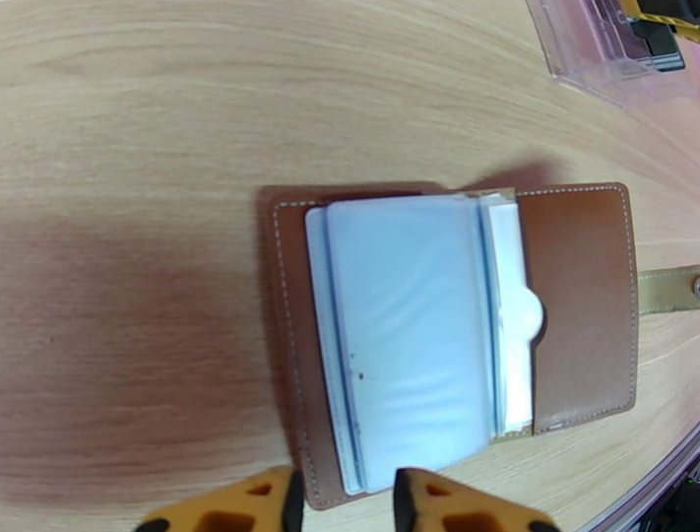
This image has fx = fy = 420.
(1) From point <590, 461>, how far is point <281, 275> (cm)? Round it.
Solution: approximately 21 cm
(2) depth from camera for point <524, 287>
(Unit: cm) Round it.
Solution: approximately 15 cm
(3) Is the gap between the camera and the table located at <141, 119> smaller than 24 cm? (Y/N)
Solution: Y
